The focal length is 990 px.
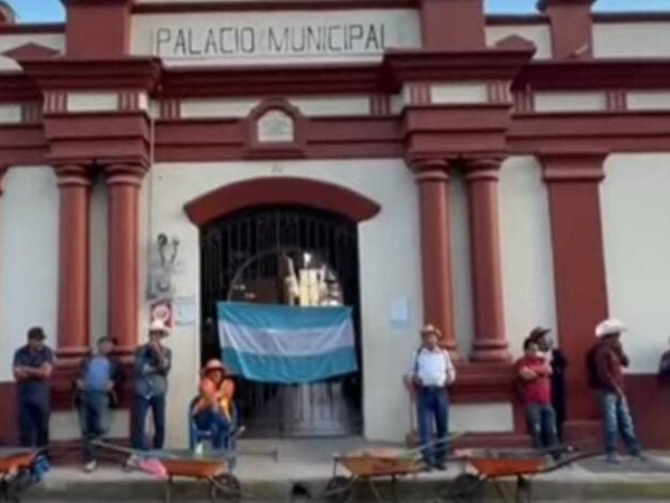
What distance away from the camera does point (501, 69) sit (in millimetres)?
13080

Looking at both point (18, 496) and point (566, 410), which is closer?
point (18, 496)

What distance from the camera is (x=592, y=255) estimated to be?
522 inches

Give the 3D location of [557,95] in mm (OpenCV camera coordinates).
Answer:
(3052, -2135, 13674)

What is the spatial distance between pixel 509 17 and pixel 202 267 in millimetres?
5472

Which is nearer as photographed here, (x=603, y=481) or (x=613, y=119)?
(x=603, y=481)

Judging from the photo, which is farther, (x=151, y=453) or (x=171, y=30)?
(x=171, y=30)

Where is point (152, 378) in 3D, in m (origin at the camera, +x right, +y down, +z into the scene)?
(-2.21, 1.54, 11.96)

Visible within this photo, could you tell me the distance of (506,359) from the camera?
12.7 m

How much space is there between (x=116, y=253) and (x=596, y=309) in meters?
6.32

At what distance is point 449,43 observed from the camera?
1337 cm

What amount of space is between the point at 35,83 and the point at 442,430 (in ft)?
22.7

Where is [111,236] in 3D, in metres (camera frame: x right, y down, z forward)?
(-2.91, -0.20, 12.83)

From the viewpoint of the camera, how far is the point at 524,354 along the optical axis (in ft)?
41.3

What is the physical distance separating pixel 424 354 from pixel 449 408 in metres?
1.02

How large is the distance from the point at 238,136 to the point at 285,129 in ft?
2.11

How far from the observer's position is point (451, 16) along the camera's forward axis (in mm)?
13485

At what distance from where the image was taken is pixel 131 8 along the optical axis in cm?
1352

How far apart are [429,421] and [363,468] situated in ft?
7.29

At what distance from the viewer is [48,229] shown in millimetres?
13120

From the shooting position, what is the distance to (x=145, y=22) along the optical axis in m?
13.6
